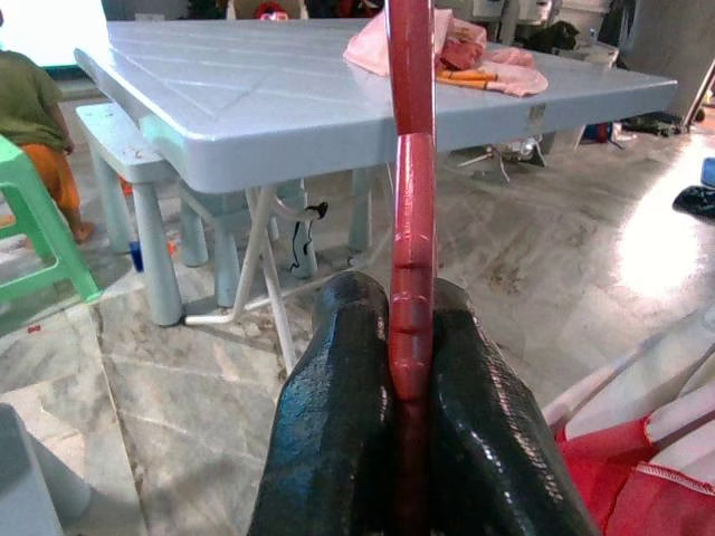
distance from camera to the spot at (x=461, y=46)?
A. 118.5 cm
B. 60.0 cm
B
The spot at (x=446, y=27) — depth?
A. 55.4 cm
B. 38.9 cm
A
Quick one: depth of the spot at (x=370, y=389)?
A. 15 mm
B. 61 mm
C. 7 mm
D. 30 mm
B
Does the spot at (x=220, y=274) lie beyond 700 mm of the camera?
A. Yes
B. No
A
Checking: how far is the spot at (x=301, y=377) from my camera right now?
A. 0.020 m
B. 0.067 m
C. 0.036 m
B
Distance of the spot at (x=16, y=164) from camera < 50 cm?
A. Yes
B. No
B
